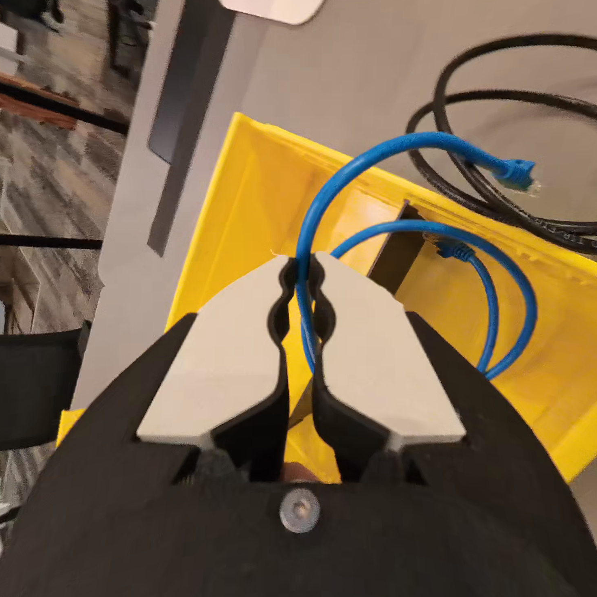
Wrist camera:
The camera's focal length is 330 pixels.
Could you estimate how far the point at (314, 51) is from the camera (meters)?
0.309 m.
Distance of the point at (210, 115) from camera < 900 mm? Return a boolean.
True
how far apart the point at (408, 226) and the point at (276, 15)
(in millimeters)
315 mm.
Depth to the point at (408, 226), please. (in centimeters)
17.0 cm.
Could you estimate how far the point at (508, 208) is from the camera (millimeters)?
136 mm.
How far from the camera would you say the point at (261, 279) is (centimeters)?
10.8 cm.
